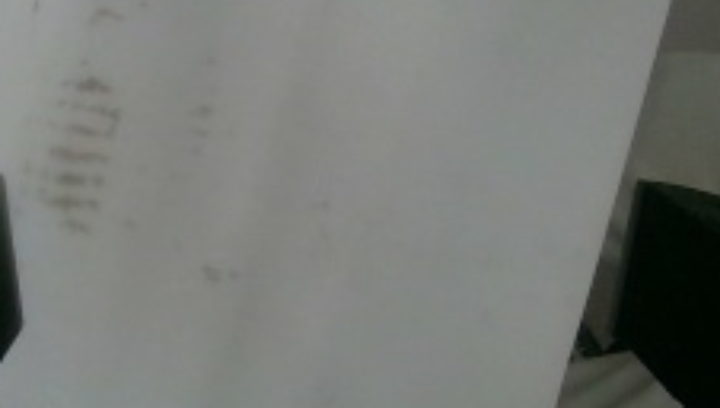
Is the point at 699,62 nearer to the point the photo was taken from than the point at 122,304? Reply YES or NO. Answer: NO
What's the distance to the faintly smudged sheet at 288,43 from the camera position? Answer in centimeters. Answer: 31
Distance, the point at 218,14 to the faintly smudged sheet at 288,43? Answer in centimeters. Answer: 3
Give the depth of the point at 186,30 relative to the camera. Answer in centimeters. Answer: 31
Estimate how far from the lens the point at 218,14 is. Answer in centimeters. Answer: 31
Where along the depth axis is the point at 275,30, counting from the camera? Answer in centimeters. Answer: 31
